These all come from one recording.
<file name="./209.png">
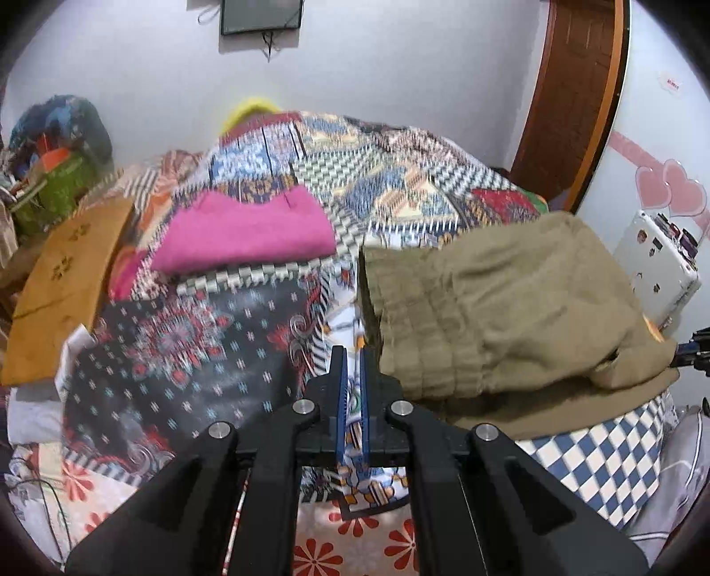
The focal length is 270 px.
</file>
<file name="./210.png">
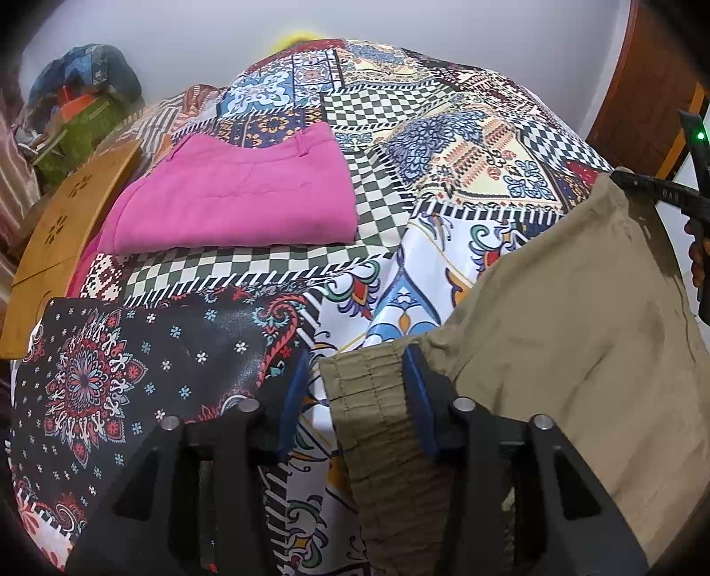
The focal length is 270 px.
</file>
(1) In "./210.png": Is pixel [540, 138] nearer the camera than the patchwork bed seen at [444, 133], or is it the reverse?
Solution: The patchwork bed seen at [444, 133]
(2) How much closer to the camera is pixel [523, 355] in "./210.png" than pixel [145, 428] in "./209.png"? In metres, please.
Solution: 0.023 meters
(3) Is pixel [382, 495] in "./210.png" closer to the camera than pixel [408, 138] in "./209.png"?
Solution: Yes
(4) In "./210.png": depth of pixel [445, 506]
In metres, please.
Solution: 0.074 meters
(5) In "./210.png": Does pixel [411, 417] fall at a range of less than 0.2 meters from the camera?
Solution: Yes
